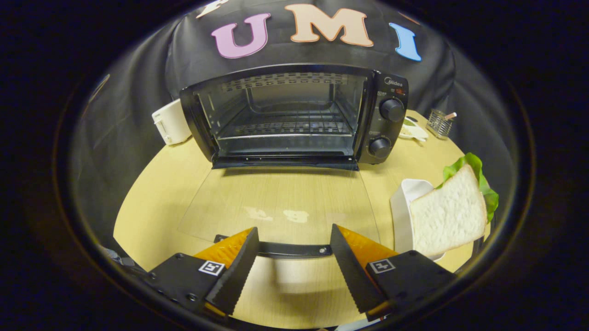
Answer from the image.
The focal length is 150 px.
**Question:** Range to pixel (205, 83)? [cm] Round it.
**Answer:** 14

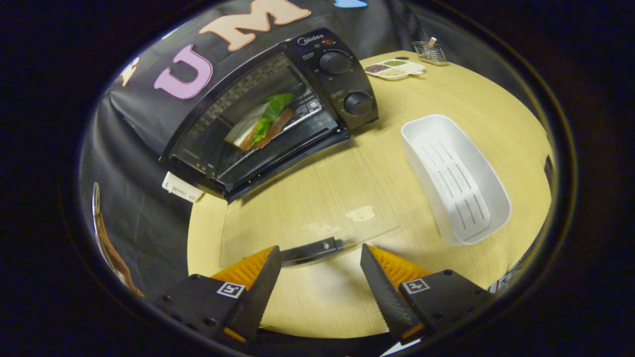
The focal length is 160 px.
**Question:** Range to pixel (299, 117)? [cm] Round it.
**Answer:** 20

